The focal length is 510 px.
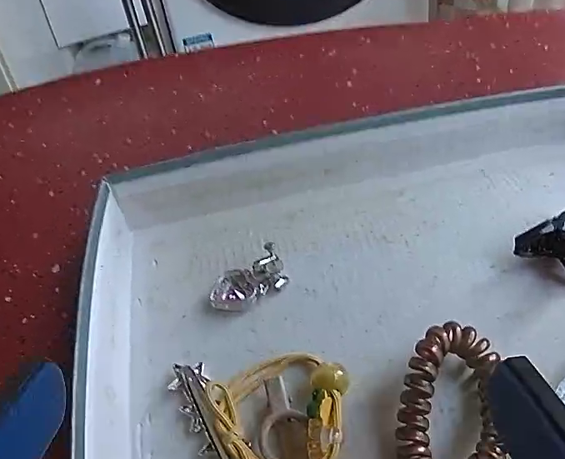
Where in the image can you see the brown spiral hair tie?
(438,418)

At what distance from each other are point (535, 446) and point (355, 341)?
0.352ft

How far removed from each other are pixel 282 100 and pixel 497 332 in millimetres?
194

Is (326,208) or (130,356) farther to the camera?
(326,208)

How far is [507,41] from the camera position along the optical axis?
33.3cm

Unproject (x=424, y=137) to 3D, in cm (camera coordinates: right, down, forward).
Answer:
(6.8, -4.4, 23.6)

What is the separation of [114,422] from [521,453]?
13.6cm

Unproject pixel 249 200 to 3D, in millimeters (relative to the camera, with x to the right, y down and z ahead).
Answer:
(-15, -14, 241)

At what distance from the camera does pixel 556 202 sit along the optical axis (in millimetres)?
221

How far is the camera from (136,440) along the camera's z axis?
0.172 m

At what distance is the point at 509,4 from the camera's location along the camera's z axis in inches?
43.08

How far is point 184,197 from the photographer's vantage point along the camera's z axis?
23.5 cm

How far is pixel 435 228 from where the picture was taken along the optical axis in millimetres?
220

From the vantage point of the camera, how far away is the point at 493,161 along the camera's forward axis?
0.244 metres

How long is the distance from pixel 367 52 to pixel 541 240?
20.2 cm

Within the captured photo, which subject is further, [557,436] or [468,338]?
[468,338]

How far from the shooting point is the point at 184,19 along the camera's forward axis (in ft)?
3.450

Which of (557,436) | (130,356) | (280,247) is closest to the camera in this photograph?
(557,436)
